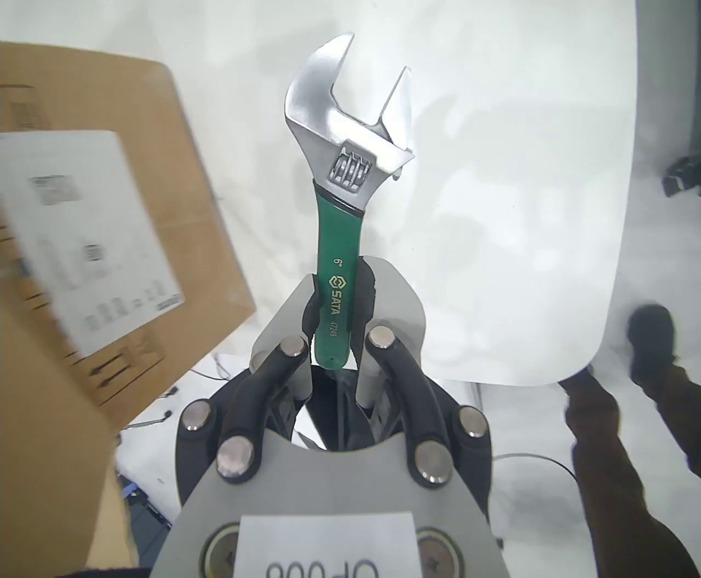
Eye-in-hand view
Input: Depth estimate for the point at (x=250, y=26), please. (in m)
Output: 0.165 metres
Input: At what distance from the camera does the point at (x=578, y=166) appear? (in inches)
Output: 5.3 inches
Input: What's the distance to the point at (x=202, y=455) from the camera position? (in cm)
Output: 6.2 centimetres
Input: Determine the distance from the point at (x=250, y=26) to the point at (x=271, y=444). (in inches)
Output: 9.4 inches
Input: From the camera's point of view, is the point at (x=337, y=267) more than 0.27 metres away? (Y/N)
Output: N
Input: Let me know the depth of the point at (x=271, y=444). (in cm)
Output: 6.1 centimetres
